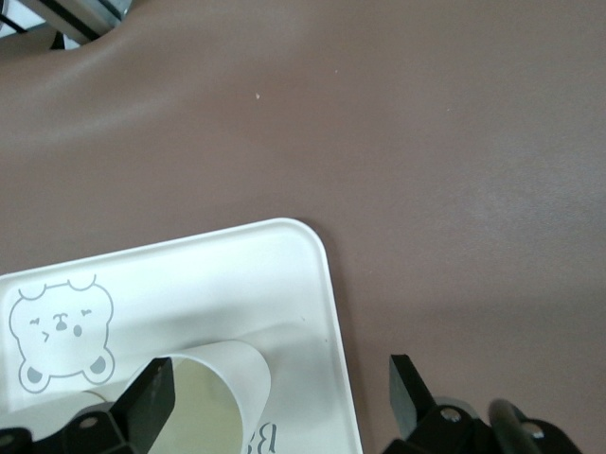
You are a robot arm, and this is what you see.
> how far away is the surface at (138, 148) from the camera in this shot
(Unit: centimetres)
about 30.8 centimetres
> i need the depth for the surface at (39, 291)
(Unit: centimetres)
about 31.3 centimetres
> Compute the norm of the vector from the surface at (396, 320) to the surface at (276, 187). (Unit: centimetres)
about 13.2 centimetres
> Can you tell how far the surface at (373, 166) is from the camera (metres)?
about 0.271 metres
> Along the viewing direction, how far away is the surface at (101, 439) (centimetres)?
about 9.6 centimetres
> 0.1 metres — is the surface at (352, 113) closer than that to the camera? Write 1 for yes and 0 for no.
0
